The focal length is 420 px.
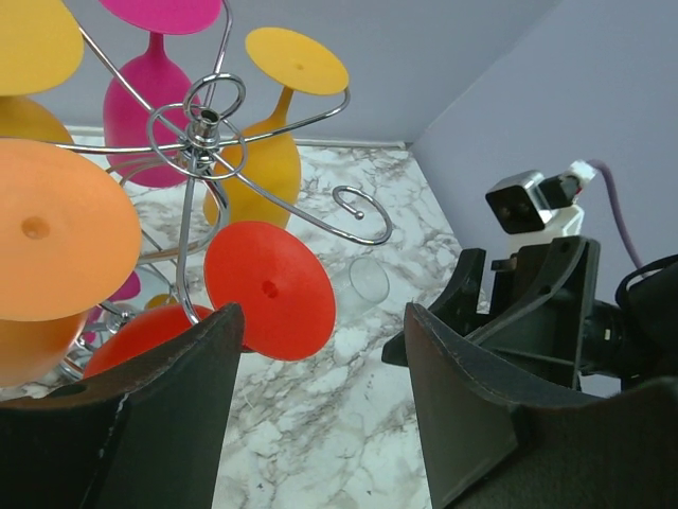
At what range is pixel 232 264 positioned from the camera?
7.60 inches

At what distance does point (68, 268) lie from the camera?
0.16m

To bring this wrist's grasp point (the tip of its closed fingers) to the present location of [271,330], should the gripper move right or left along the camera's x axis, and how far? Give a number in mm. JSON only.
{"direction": "left", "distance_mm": 25}

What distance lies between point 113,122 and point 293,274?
220 millimetres

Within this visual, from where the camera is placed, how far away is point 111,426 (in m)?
0.07

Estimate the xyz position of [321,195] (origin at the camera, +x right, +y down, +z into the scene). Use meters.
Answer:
(-0.038, -0.115, 0.748)

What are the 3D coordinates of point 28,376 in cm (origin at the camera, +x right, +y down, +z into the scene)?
(-16.5, 6.2, 21.6)

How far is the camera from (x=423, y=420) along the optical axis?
118mm

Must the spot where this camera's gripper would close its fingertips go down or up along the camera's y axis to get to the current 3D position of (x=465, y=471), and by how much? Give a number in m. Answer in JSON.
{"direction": "down", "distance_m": 0.022}

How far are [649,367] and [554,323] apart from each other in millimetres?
121

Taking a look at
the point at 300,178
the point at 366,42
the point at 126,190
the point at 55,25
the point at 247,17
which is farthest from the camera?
the point at 366,42

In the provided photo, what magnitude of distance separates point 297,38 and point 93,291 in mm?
237

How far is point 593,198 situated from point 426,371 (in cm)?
76.6

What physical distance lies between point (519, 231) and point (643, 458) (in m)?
0.31

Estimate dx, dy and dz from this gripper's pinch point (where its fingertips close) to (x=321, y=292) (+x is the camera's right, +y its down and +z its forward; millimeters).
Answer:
(-4, -2, 67)

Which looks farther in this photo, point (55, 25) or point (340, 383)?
point (340, 383)

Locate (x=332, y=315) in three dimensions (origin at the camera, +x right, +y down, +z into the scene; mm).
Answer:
(-5, 28, 212)

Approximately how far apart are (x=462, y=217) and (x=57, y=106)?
2.521 feet

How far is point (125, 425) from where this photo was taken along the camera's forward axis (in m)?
0.07

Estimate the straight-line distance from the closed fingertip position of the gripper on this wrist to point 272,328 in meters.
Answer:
0.05

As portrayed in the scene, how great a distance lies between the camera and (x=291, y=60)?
29.1 centimetres

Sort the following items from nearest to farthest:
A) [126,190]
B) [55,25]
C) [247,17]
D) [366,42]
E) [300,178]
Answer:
[55,25], [300,178], [247,17], [126,190], [366,42]

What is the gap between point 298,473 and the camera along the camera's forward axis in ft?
1.65

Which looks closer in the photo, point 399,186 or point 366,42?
point 366,42

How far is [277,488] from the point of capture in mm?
483

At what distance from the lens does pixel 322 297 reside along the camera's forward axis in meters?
0.21

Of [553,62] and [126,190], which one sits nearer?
[126,190]
